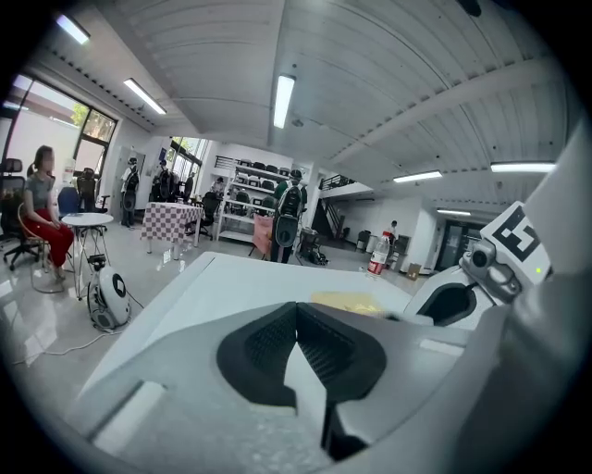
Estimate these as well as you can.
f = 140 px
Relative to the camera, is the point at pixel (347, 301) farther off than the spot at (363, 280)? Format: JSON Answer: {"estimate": false}
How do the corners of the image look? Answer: The corners are black, as in a round fisheye view.
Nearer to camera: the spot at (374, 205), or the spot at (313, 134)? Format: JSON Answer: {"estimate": "spot at (313, 134)"}
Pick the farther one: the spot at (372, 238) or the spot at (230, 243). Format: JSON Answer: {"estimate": "spot at (372, 238)"}
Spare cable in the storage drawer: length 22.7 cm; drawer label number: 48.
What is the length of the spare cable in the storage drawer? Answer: 22.7 cm
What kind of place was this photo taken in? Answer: A large indoor workshop or lab
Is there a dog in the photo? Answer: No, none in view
